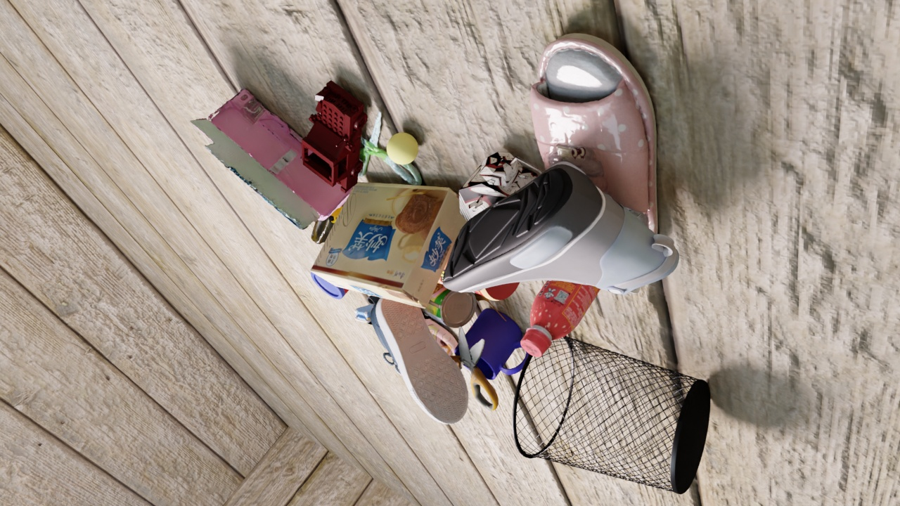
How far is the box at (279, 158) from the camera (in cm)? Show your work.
Opposite edges: (216, 110), (333, 210)
Physical size across the view ≈ 22.9 cm
Size in the image = √((333 - 216)² + (210 - 110)²) = 154 px
Focal length ≈ 650 px
Depth = focal length × physical size / size in the image = 650 × 22.9 / 154 = 96.7 cm
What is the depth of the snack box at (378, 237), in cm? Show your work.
Opposite edges: (417, 186), (369, 295)
Physical size across the view ≈ 16.5 cm
Size in the image = √((417 - 369)² + (295 - 186)²) = 119 px
Depth = focal length × physical size / size in the image = 650 × 16.5 / 119 = 90.1 cm
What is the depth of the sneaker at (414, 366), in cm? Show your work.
Opposite edges: (381, 299), (454, 423)
Physical size across the view ≈ 22.7 cm
Size in the image = √((454 - 381)² + (423 - 299)²) = 144 px
Depth = focal length × physical size / size in the image = 650 × 22.7 / 144 = 102.5 cm
